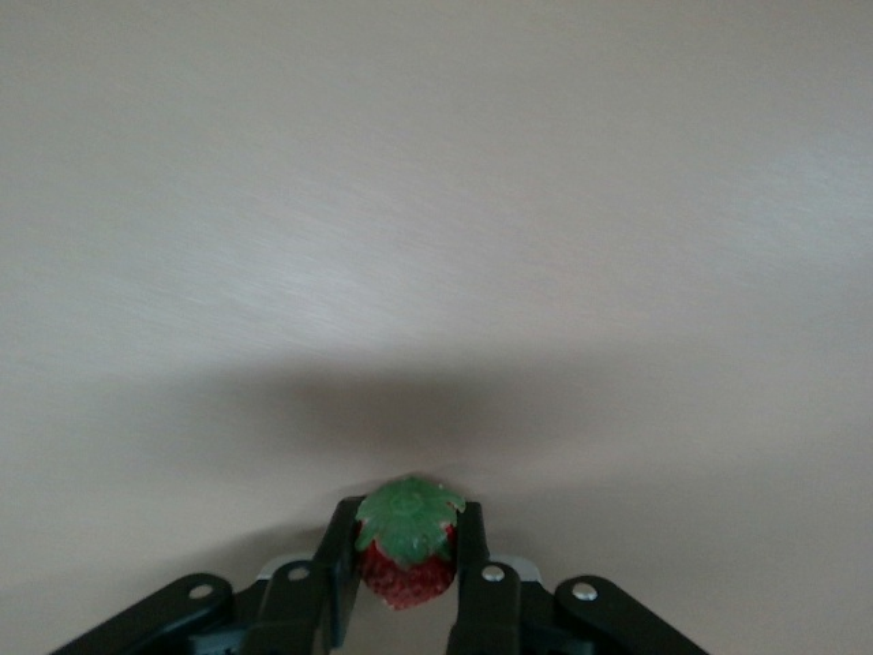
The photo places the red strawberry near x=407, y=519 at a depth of 139 mm.
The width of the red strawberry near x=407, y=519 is 25 mm.
